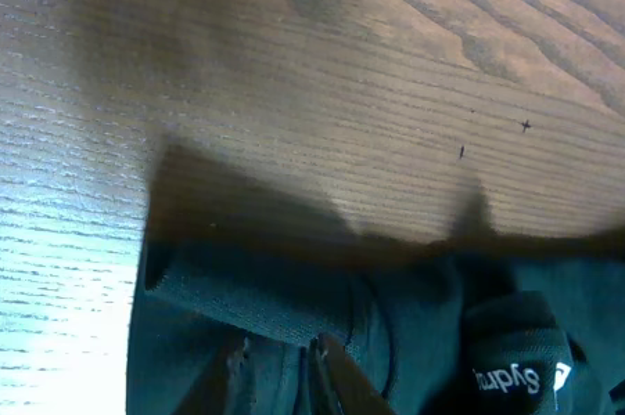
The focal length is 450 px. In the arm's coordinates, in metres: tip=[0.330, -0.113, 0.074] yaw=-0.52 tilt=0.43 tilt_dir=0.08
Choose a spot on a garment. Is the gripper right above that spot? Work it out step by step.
Garment: pixel (514, 349)
Going straight down, the gripper lands at: (209, 253)
Gap right in the image ~ 0.115 m
Gap up in the image ~ -0.045 m
Image right, in the arm's axes = (cos(yaw), sin(yaw)) = (cos(-0.52), sin(-0.52)) = (0.868, -0.497)
Image up, in the arm's axes = (-sin(yaw), cos(yaw)) = (0.497, 0.868)
Move = gap right * image right + gap up * image up = 0.115 * (0.868, -0.497) + (-0.045) * (0.497, 0.868) = (0.077, -0.096) m
New position = tip + move = (0.330, -0.113) + (0.077, -0.096) = (0.407, -0.209) m
Length of the move = sqrt(0.077**2 + (-0.096)**2) = 0.123 m
Lined up (within 0.02 m)? 0.123 >= 0.02, so no
